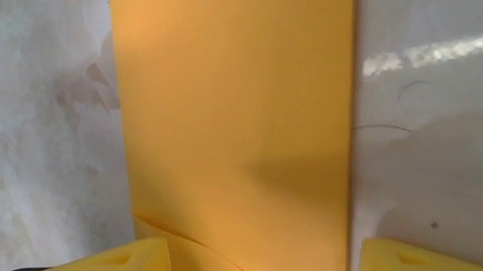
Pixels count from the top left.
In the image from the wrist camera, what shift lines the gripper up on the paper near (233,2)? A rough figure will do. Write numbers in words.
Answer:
Left eight millimetres; up forty-nine millimetres.
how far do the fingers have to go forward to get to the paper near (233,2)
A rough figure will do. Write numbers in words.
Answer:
Thirty-six millimetres.
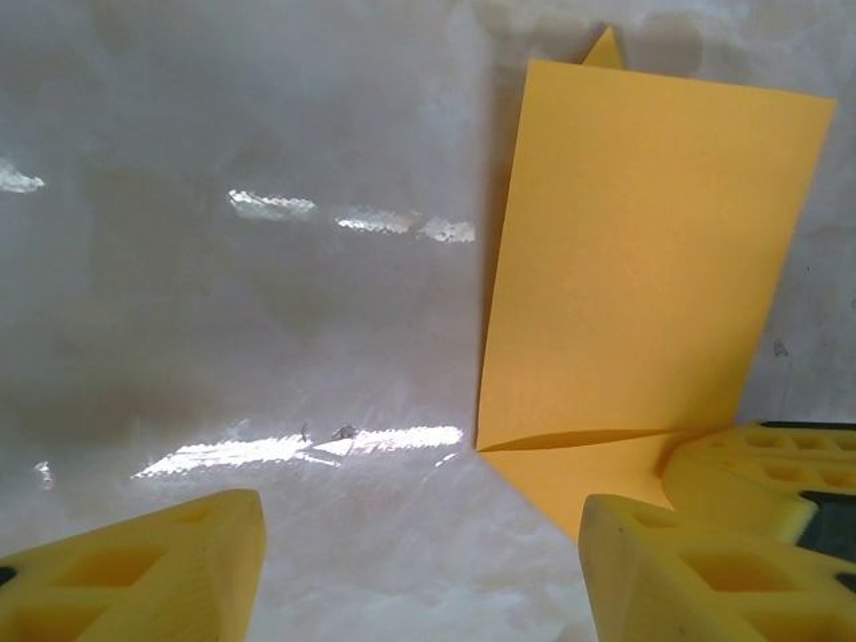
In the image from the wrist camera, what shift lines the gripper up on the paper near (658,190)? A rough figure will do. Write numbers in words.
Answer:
Right sixty-three millimetres; up forty-three millimetres.
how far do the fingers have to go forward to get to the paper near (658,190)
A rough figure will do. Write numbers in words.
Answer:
Seventy-three millimetres.
